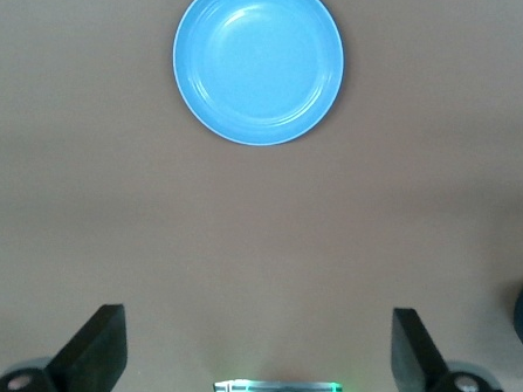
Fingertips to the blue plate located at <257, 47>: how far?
41.8 cm away.

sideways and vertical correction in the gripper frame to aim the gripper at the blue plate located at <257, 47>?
Move the gripper 2.7 cm left and 14.2 cm up.

